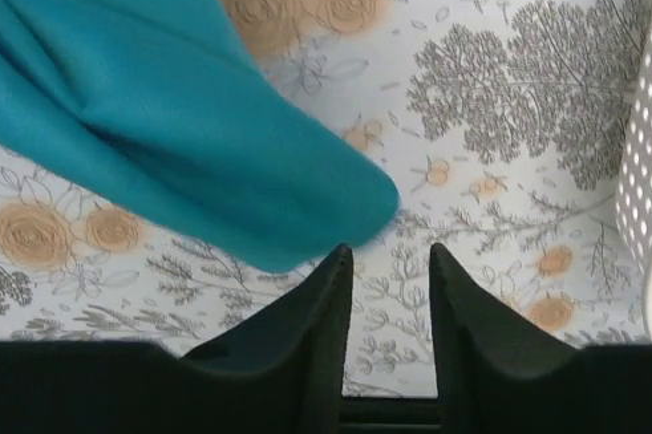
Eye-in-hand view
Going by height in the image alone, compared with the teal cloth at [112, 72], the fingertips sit lower.
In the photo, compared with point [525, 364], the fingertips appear higher.
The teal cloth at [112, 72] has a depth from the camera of 20.5 cm.
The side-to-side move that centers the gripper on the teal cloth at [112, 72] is 11.1 cm left.
